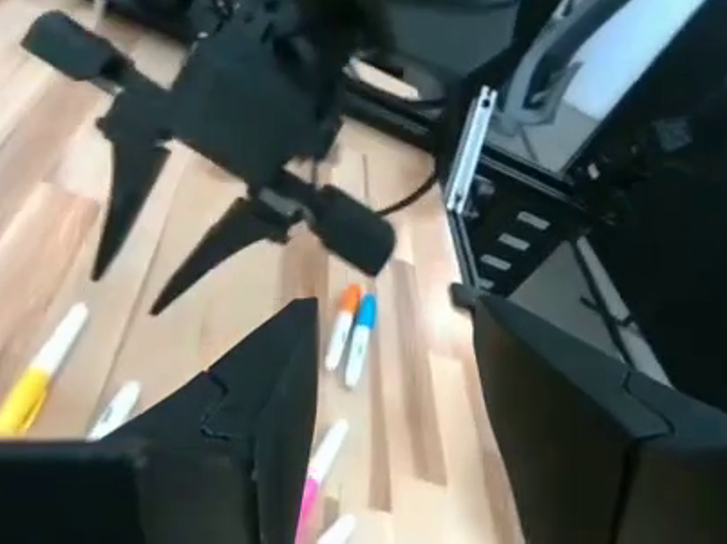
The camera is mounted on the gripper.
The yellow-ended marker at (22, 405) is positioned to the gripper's left.
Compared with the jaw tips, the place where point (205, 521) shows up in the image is lower.
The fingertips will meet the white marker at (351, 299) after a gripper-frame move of 1 cm to the left, 16 cm down and 31 cm forward.
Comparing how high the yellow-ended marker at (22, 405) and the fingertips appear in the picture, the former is lower.
